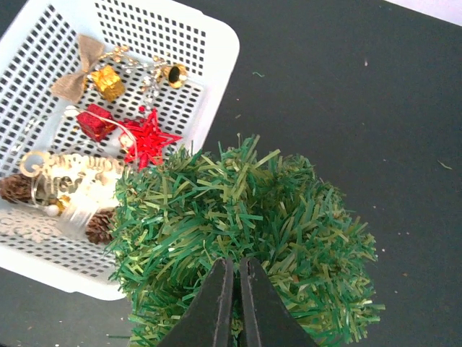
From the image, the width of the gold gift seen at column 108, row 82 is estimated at 3.5 cm.
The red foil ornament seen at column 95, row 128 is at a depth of 37.1 cm.
